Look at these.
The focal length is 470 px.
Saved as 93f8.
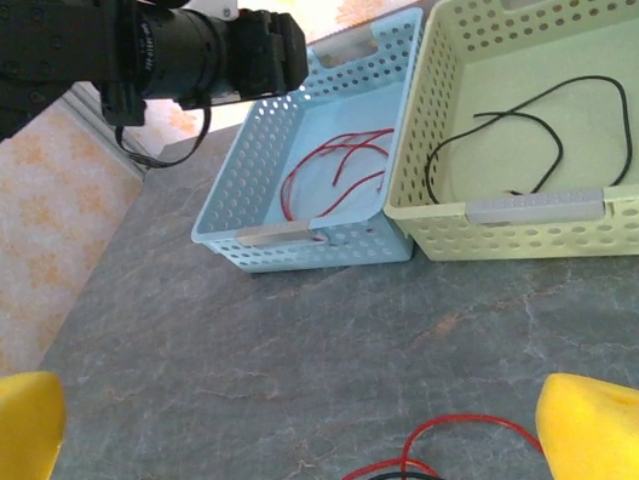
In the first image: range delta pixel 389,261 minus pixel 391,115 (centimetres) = -12.7
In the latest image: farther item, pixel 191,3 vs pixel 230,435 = pixel 230,435
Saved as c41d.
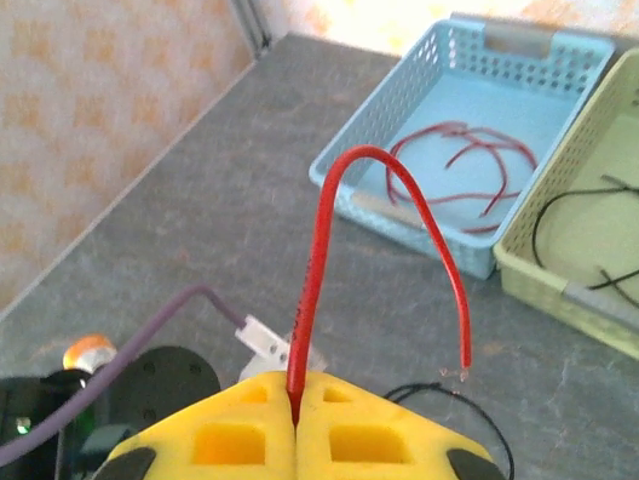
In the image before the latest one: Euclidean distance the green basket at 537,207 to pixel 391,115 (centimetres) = 29.2
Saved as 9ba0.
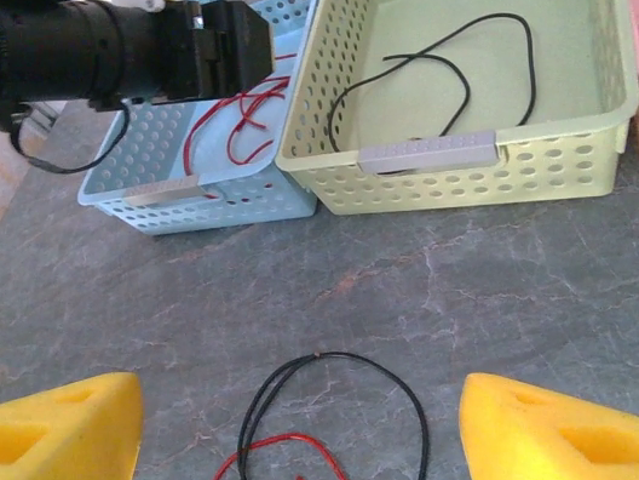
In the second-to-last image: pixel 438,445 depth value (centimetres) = 6.6
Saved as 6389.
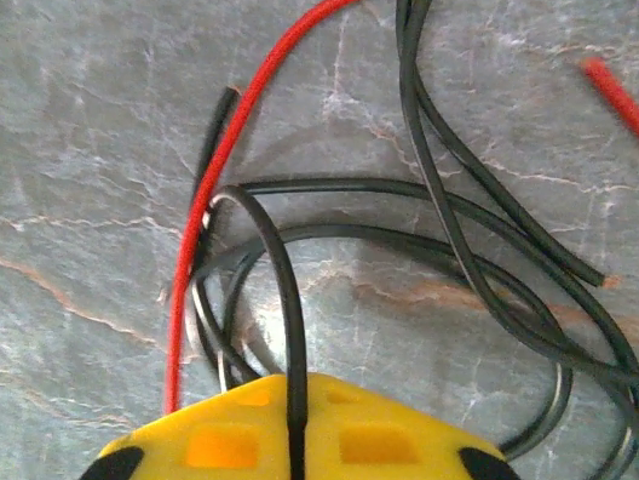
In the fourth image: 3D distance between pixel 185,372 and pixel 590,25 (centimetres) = 13.2
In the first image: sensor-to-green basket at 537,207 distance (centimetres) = 29.4
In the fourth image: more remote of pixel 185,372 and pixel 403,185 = pixel 185,372
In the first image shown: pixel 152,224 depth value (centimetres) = 69.1
